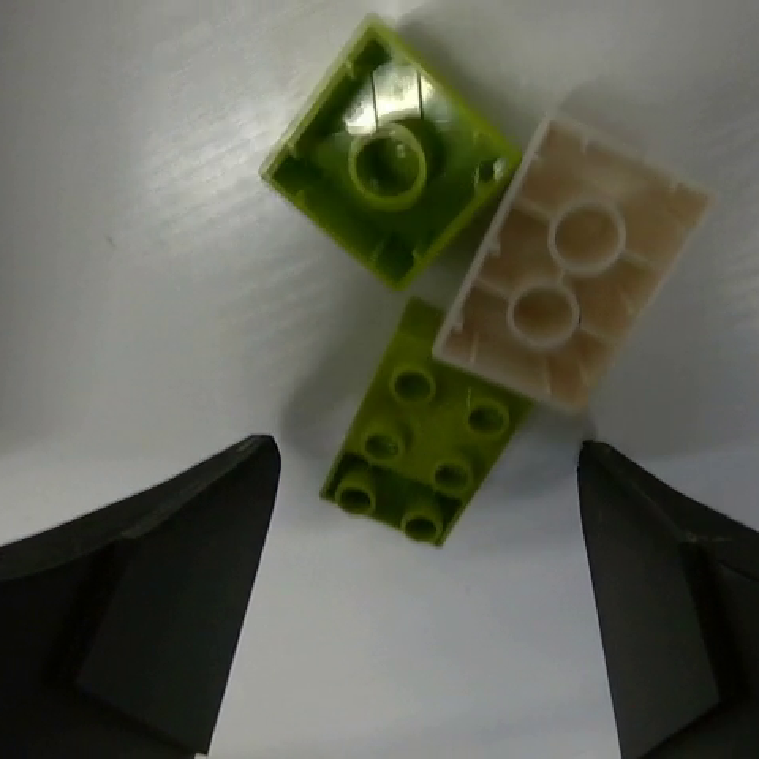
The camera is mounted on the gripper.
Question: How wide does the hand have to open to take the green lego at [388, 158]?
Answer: 1.3 inches

